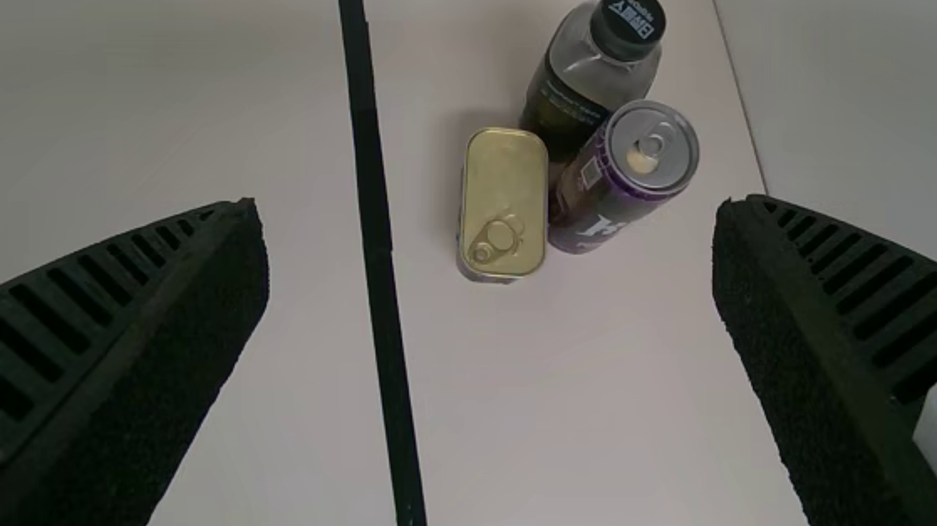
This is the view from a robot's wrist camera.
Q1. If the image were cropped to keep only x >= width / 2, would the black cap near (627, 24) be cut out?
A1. No.

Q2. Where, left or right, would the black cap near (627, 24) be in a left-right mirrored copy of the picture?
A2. Left.

